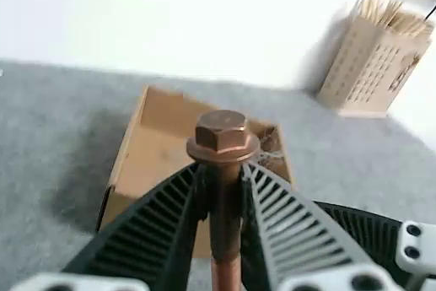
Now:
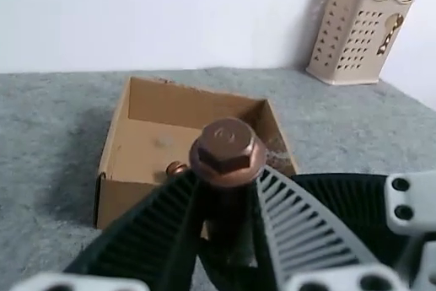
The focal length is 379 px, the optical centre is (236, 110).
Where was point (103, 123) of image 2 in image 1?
[114, 127]
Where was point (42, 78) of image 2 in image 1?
[61, 72]
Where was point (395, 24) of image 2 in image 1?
[411, 63]
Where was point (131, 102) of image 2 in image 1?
[145, 111]
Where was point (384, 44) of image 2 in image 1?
[397, 81]
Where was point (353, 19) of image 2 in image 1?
[370, 53]
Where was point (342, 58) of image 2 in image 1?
[354, 90]
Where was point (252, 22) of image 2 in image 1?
[271, 42]
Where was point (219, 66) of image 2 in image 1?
[233, 80]
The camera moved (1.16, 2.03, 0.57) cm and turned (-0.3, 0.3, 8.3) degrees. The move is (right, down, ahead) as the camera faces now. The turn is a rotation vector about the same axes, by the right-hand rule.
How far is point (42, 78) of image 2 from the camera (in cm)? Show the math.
Same point in image 1: (61, 72)
Lens distortion: small
Without the rotation = (61, 72) rotated by (0.3, -0.3, -8.3) degrees = (55, 96)
Parallax in y = 96 - 78 = 18 px
Pixels from centre = 96 - 110 = -14 px
Depth = (focal length * move down - pixels from centre * move ahead) / parallax = (379 * 2.03 - (-14) * 0.57) / 18 = (769.37 - (-7.98)) / 18 = 777.35 / 18 = 43.2 cm
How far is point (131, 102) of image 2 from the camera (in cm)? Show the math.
Same point in image 1: (145, 111)
Lens distortion: small
Without the rotation = (145, 111) rotated by (0.3, -0.3, -8.3) degrees = (144, 122)
Parallax in y = 122 - 102 = 20 px
Pixels from centre = 122 - 110 = 12 px
Depth = (focal length * move down - pixels from centre * move ahead) / parallax = (379 * 2.03 - 12 * 0.57) / 20 = (769.37 - 6.84) / 20 = 762.53 / 20 = 38.1 cm
